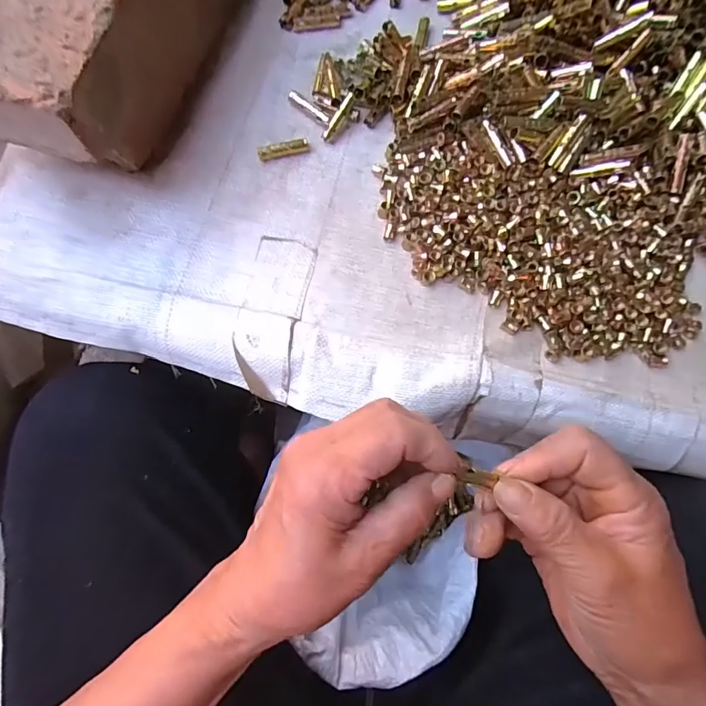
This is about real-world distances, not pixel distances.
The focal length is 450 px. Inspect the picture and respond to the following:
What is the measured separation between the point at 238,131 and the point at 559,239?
0.262 metres

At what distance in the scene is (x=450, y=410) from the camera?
307 mm

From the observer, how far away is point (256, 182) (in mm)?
347

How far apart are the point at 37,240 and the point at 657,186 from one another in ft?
1.490

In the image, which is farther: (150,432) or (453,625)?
(453,625)

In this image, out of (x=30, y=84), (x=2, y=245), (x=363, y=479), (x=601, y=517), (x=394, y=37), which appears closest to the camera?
(x=363, y=479)

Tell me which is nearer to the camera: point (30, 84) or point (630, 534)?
point (630, 534)

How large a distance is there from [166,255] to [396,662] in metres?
0.397

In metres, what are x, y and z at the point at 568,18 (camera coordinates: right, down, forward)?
(0.166, -0.259, 0.346)

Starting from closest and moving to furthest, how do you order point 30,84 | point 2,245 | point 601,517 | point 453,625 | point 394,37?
point 601,517 → point 30,84 → point 2,245 → point 394,37 → point 453,625

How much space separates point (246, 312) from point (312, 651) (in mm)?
296

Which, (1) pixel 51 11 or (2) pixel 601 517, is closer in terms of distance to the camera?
(2) pixel 601 517

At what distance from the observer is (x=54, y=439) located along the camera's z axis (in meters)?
0.295

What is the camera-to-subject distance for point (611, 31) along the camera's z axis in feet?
1.131

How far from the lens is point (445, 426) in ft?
1.065

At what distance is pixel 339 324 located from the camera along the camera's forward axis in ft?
1.034

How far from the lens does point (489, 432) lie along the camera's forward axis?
1.065ft

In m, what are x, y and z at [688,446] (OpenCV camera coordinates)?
(0.226, 0.063, 0.301)

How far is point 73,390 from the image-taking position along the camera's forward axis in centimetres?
30.4

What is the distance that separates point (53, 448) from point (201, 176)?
0.222 m

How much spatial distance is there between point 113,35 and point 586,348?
360mm

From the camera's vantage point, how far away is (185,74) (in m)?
0.360

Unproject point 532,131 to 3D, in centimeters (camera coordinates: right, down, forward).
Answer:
(13.6, -16.7, 33.8)
